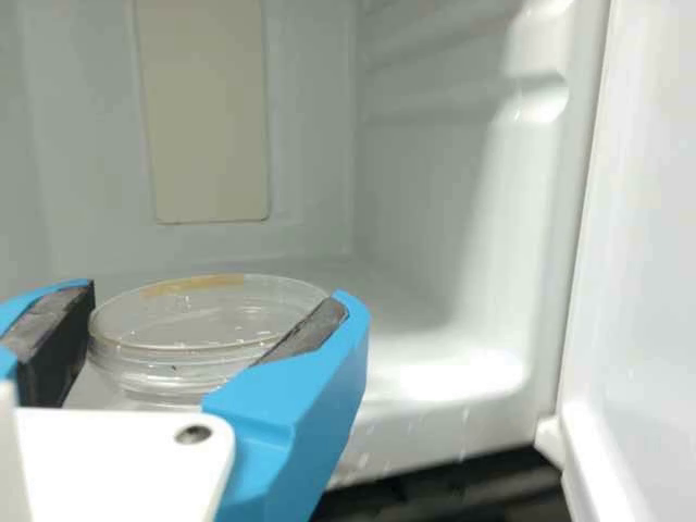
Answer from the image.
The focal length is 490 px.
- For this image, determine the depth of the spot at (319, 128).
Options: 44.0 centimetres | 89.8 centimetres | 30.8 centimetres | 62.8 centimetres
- 44.0 centimetres
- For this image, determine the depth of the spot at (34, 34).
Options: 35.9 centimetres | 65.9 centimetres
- 35.9 centimetres
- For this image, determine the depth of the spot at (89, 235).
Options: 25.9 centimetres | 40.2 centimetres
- 40.2 centimetres
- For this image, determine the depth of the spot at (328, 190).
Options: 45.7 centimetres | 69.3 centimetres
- 45.7 centimetres
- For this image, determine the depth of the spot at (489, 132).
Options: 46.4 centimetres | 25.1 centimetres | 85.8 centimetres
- 25.1 centimetres
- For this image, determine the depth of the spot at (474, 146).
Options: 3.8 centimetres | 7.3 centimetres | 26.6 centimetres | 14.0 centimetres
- 26.6 centimetres
